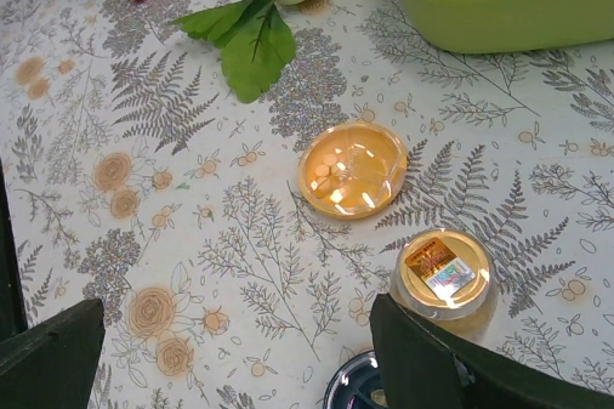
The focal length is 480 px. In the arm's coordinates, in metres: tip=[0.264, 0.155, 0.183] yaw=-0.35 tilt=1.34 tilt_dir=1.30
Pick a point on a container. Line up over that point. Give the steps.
Container: pixel (572, 7)
Where the gripper would land: (324, 389)
Error right in the image ≈ 0.172 m
Error up in the image ≈ 0.204 m
Image right, in the arm's axes = (cos(yaw), sin(yaw)) = (cos(-0.35), sin(-0.35)) = (0.939, -0.343)
Image up, in the arm's axes = (-sin(yaw), cos(yaw)) = (0.343, 0.939)
Move = error right × image right + error up × image up = 0.172 × (0.939, -0.343) + 0.204 × (0.343, 0.939) = (0.231, 0.133) m
New position = tip + move = (0.264, 0.155) + (0.231, 0.133) = (0.495, 0.288) m
Distance to move = √(0.231² + 0.133²) = 0.267 m
Lined up before moving (within 0.02 m)? 0.267 ≥ 0.02, so no
